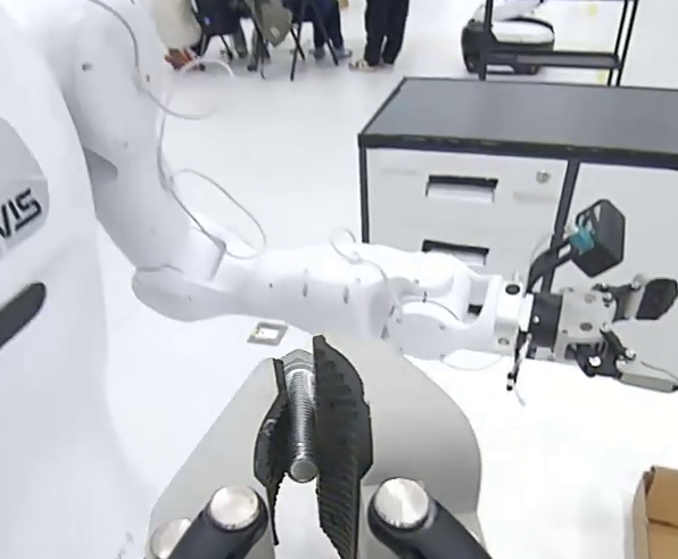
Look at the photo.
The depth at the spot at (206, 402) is 1.69 metres.
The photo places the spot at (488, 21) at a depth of 3.23 metres.
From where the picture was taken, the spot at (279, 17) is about 4.55 metres away.
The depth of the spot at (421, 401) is 0.10 metres.
